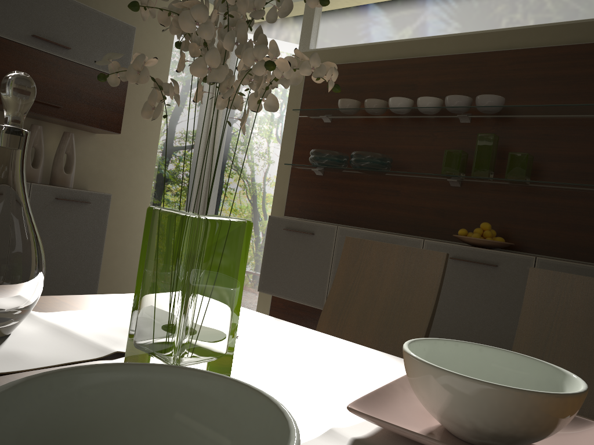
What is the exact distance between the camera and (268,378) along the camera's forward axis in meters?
0.84

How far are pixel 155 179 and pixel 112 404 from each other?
428 centimetres

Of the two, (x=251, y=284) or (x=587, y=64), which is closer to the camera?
(x=587, y=64)

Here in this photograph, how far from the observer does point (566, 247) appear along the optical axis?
2.85 m

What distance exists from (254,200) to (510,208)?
87.9 inches

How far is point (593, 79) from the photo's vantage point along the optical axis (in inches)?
112

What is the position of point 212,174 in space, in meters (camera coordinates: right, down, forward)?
(-0.81, -0.46, 4.91)

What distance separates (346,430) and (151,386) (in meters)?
0.29

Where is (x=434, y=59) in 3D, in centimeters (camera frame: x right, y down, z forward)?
(92, -109, 343)

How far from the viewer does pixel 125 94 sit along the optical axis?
12.2 feet

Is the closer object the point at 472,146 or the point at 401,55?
the point at 472,146

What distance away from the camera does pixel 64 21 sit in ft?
10.9

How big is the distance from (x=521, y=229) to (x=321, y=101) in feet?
5.88

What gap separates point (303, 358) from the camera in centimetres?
99

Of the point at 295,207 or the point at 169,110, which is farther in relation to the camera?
the point at 169,110

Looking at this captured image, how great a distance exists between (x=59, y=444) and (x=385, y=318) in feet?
3.96

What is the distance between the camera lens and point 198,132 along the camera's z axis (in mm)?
4867

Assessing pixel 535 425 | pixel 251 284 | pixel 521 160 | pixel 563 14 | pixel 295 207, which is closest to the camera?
pixel 535 425

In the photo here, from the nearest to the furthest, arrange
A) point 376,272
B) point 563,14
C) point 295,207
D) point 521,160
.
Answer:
point 376,272 < point 521,160 < point 563,14 < point 295,207

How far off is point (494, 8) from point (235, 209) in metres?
2.62

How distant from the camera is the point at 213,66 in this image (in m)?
0.67

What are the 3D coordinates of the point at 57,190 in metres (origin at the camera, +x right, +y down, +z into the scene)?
(-1.60, -0.21, 3.43)

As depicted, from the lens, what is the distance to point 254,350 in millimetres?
987
